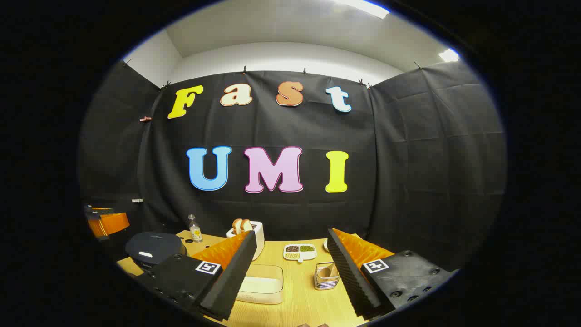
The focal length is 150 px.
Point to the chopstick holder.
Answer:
(327, 276)

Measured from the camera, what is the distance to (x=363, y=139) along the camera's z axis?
110.1 centimetres

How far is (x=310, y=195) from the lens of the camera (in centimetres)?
93.9

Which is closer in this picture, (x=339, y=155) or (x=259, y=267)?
(x=259, y=267)

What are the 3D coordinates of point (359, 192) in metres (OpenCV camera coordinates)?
(0.519, 0.222, 1.009)

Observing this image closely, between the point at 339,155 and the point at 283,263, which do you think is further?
the point at 339,155

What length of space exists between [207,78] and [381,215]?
1.858 metres

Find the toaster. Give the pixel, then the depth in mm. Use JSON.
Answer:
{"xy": [260, 240], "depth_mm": 645}

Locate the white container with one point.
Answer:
(262, 284)

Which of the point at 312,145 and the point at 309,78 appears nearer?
the point at 312,145

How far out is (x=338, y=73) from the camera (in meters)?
1.375

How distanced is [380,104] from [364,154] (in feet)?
2.210

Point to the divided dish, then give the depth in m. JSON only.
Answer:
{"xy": [300, 251], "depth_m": 0.620}

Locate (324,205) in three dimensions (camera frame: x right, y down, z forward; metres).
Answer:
(0.227, 0.301, 0.945)

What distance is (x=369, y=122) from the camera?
1165 millimetres

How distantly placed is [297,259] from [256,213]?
433 millimetres

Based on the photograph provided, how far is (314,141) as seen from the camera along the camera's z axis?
1002mm

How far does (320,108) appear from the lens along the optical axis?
106.9 centimetres

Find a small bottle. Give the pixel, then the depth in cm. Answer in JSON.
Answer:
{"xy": [195, 234], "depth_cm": 60.5}

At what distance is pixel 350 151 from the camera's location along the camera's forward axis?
1.050 m

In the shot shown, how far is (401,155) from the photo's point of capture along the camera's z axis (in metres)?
0.897

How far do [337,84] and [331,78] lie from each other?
0.304ft
